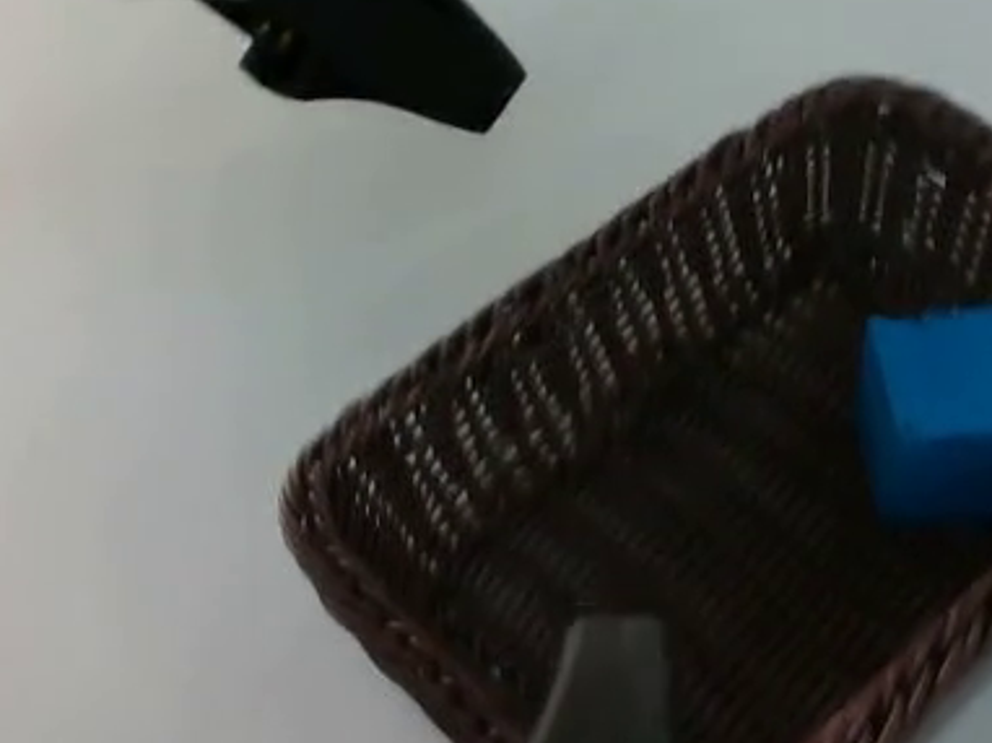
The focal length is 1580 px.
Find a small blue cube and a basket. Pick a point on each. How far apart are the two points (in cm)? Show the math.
Small blue cube: pixel (954, 396), depth ≈ 48.4 cm
Basket: pixel (624, 440), depth ≈ 55.3 cm
Gap across the image ≈ 9.9 cm
Depth gap = 55.3 - 48.4 = 6.9 cm
Straight-line distance = sqrt(gap across the image^2 + depth gap^2) = sqrt(9.9^2 + 6.9^2) = 12.1 cm
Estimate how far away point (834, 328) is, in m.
0.58
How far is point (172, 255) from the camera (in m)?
0.65
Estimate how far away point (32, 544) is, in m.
0.56
